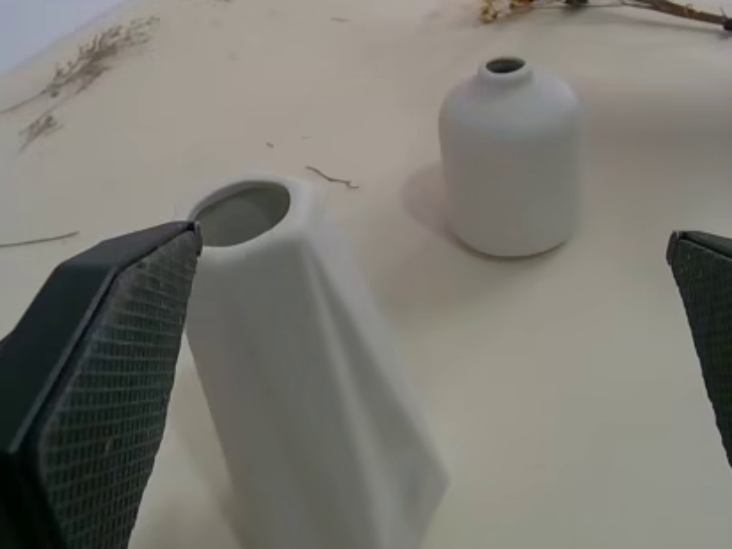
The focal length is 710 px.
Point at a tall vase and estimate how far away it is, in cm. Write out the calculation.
Location: (338, 477)
Opposite edges: (212, 410), (397, 358)
Size in pixels = √((397 - 212)² + (410 - 358)²) = 192 px
True size ≈ 5.8 cm
Depth = focal length · true size / size in pixels = 710 · 5.8 / 192 = 21.4 cm
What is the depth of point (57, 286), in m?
0.074
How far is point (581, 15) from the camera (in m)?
0.627
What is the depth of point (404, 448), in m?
0.222
